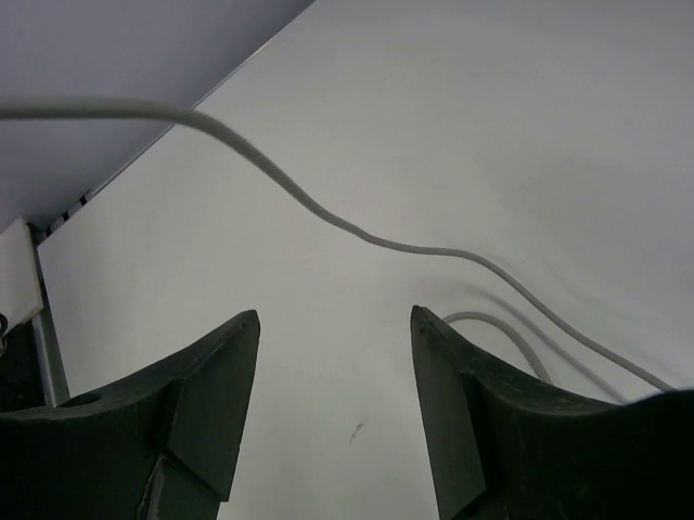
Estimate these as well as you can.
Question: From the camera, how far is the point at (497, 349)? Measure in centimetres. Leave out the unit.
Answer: 24

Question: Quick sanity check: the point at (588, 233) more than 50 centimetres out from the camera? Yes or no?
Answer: no

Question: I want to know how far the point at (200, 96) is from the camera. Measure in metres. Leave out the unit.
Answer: 0.58

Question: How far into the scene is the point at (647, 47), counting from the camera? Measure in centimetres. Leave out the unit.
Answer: 30

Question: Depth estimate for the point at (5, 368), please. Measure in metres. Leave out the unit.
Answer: 0.39

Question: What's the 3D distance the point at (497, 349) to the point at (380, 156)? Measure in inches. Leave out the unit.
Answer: 7

